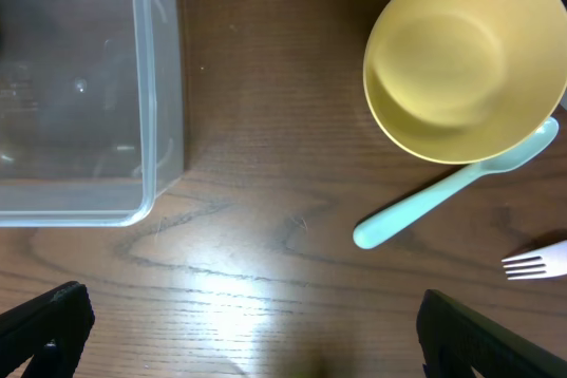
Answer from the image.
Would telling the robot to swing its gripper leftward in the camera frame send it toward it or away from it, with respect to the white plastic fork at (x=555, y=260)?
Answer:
away from it
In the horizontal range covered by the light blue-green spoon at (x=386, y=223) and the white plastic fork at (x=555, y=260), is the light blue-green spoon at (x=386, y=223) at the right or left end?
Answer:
left
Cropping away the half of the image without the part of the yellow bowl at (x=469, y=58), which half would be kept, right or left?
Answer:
right
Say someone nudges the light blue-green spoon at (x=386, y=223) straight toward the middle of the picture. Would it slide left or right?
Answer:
left
